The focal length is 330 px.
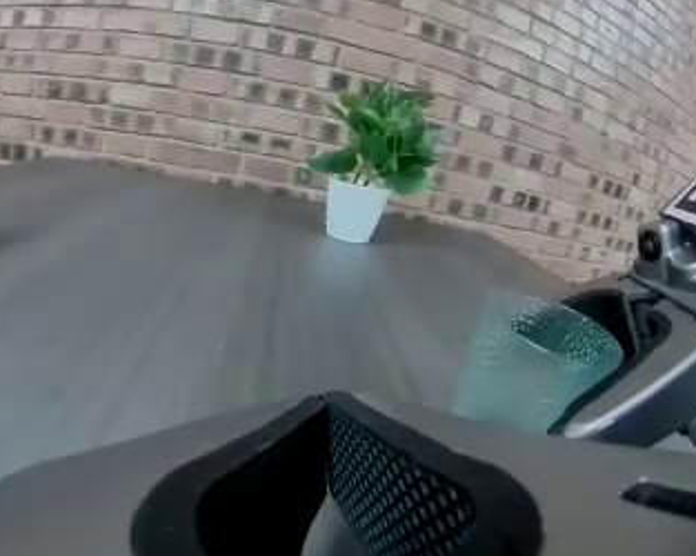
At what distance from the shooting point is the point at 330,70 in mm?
678

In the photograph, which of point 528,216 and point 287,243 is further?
point 528,216

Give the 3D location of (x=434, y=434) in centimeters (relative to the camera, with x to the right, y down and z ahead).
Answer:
(2.2, 4.0, 8.2)

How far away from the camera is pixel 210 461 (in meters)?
0.065

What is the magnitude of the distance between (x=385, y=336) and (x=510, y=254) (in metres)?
0.554

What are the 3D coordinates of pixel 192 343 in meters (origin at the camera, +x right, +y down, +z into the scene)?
(-0.114, 0.051, 0.236)

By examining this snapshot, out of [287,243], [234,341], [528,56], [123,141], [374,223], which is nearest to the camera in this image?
[234,341]

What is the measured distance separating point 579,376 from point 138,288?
324 mm

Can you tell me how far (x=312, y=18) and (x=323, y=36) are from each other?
5.0 cm

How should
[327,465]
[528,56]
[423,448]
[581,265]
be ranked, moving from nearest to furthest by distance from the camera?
[423,448] → [327,465] → [528,56] → [581,265]

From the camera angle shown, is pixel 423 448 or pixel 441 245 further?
pixel 441 245

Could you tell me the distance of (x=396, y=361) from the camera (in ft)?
0.922

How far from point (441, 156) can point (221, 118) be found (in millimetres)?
553

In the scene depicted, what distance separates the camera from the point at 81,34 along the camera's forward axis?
0.531m

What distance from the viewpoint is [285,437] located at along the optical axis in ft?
0.271

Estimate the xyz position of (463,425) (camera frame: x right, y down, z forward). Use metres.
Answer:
(0.030, 0.039, 0.085)

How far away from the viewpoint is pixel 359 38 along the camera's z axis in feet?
2.152

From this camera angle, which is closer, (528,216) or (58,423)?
(58,423)

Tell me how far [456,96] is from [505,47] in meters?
0.202

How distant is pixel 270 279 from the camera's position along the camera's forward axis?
0.362 metres

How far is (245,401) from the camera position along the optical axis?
7.94 inches

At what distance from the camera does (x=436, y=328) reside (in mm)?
351

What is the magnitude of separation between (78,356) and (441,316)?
33.9 centimetres
